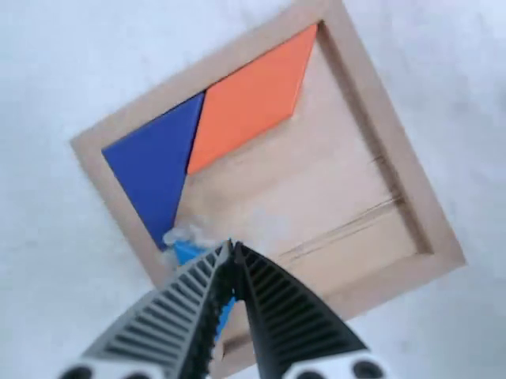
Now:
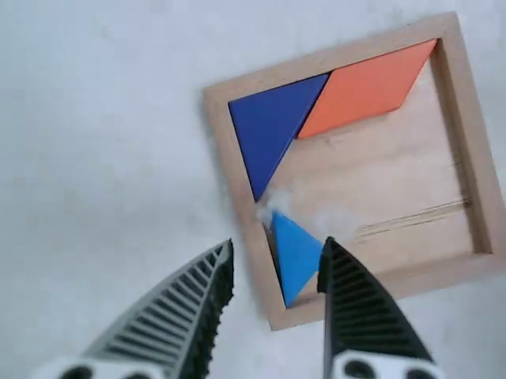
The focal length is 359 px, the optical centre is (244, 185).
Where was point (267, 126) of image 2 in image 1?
[151, 168]
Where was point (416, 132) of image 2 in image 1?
[322, 134]
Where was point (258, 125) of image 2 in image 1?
[140, 169]
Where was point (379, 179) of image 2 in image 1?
[293, 195]
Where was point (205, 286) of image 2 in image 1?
on the gripper
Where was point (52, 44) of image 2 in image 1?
out of view
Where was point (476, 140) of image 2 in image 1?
[394, 127]
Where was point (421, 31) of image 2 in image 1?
[299, 16]
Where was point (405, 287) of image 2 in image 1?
[350, 305]
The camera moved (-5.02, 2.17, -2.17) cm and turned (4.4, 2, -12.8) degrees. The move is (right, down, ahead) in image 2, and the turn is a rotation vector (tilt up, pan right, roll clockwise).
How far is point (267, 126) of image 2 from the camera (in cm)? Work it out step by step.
Same point in image 1: (151, 168)
Lens distortion: small
With the camera's turn undone = (151, 168) rotated by (-4.4, -2, 12.8) degrees = (141, 174)
Disparity in x = 141 - 267 = -126 px
Pixels from centre = 141 - 244 = -103 px
Depth = (focal length × move right - pixels from centre × move ahead) / disparity = (359 × (-5.02) - (-103) × (-2.17)) / (-126) = (-1802.18 - 223.51) / (-126) = -2025.69 / (-126) = 16.1 cm
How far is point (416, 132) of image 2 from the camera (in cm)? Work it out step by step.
Same point in image 1: (322, 134)
Lens distortion: small
With the camera's turn undone = (322, 134) rotated by (-4.4, -2, 12.8) degrees = (315, 179)
Disparity in x = 315 - 416 = -101 px
Pixels from centre = 315 - 244 = 71 px
Depth = (focal length × move right - pixels from centre × move ahead) / disparity = (359 × (-5.02) - 71 × (-2.17)) / (-101) = (-1802.18 - (-154.07)) / (-101) = -1648.11 / (-101) = 16.3 cm
